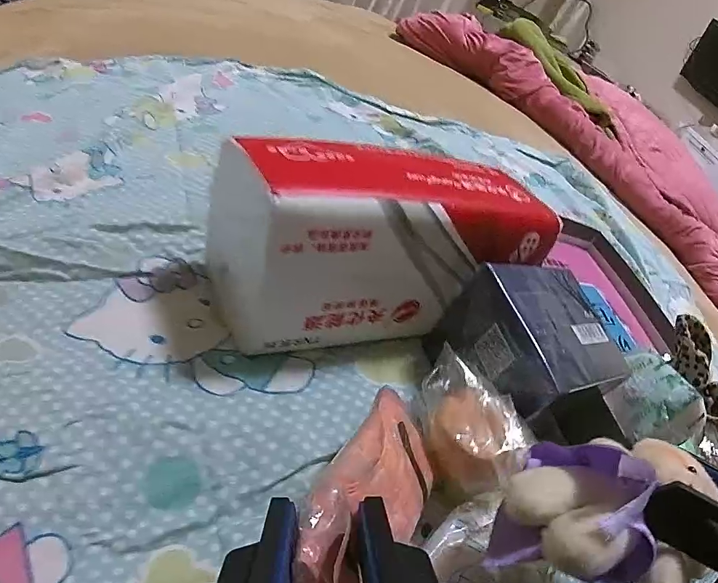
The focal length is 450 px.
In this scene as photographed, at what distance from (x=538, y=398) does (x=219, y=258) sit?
0.16 meters

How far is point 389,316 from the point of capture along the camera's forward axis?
223 mm

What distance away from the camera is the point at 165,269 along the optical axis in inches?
8.71

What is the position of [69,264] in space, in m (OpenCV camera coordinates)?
(-0.148, -0.022, 0.197)

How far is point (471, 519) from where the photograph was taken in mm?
139

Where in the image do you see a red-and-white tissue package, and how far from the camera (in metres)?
(355, 237), 0.180 metres

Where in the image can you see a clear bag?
[362,491]

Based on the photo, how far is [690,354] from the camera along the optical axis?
0.23m

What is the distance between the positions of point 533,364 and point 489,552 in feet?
0.30

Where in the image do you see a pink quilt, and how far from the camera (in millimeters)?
[660, 165], 885 millimeters

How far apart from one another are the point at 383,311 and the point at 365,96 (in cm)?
42.9

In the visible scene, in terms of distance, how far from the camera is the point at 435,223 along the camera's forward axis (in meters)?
0.20

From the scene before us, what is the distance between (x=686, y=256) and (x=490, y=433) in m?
0.85

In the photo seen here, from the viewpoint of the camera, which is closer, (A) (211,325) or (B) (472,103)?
(A) (211,325)

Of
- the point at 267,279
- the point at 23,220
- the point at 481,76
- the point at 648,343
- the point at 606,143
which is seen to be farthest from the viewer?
the point at 481,76

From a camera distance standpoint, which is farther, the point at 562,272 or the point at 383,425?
the point at 562,272

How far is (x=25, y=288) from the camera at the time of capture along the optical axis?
0.18m

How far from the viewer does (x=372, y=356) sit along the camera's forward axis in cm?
23.0

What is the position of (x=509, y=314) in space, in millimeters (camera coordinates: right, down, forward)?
(69, 8, 198)

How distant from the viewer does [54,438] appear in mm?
130
